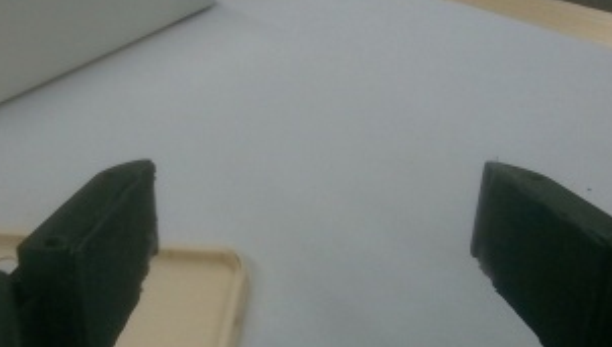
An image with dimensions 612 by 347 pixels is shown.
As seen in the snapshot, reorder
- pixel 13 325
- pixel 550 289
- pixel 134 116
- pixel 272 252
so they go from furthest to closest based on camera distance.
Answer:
pixel 134 116 → pixel 272 252 → pixel 550 289 → pixel 13 325

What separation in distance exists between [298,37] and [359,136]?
127 mm

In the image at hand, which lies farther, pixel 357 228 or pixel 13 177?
pixel 13 177

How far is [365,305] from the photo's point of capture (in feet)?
0.643

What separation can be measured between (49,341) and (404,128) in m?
0.237

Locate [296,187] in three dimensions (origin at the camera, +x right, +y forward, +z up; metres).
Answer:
(-0.005, 0.244, -0.008)

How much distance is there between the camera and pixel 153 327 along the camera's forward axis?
191mm

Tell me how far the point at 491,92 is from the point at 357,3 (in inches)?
6.17

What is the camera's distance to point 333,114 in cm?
28.5

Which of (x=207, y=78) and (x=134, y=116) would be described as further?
(x=207, y=78)

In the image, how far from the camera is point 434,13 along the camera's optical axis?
370mm

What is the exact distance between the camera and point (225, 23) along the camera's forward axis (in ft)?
1.236

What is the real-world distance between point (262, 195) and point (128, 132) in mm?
109

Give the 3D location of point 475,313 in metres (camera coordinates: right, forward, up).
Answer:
(0.070, 0.191, -0.058)

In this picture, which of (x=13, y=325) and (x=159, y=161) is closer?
(x=13, y=325)

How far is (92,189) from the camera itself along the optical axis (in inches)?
3.05

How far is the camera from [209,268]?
0.686ft

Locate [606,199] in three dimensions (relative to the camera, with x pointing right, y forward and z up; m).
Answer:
(0.148, 0.228, -0.013)

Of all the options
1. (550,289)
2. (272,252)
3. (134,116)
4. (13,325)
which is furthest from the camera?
(134,116)

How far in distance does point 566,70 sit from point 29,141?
364 millimetres

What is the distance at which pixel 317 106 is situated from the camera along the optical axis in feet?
0.959

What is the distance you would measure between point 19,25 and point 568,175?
357mm

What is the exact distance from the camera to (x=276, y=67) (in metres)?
0.326
